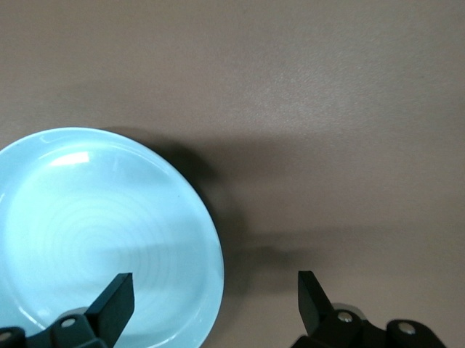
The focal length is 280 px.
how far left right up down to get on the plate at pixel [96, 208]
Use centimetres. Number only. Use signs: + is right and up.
[-8.8, 3.1]

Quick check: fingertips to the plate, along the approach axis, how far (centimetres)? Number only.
4.2

